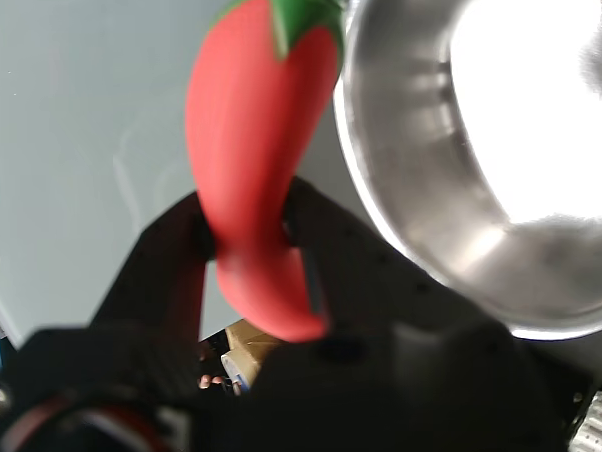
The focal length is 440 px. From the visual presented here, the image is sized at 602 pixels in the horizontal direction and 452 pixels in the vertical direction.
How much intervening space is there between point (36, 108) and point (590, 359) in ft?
1.822

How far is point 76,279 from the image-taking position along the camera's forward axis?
1.430 feet

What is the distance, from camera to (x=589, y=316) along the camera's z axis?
0.171 meters

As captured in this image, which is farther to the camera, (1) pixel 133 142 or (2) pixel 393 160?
(1) pixel 133 142

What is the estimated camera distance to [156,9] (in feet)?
1.217

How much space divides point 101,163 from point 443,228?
0.332m

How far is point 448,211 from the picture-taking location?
0.280 m

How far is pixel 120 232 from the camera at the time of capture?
1.453 ft

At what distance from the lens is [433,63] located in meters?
0.275

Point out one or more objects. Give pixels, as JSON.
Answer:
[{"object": "chilli", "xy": [260, 133]}]

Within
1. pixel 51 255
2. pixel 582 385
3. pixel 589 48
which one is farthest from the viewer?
pixel 51 255

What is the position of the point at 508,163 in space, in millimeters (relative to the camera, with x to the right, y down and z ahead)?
(147, -44, 273)

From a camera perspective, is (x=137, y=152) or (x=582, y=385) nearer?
(x=582, y=385)

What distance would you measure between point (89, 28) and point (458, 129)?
1.148 ft

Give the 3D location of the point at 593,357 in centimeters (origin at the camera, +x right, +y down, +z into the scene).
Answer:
(24.0, 10.7, 26.6)

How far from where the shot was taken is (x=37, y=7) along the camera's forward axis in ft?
1.019

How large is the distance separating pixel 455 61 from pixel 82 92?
1.114ft

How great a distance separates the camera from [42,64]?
33.4cm
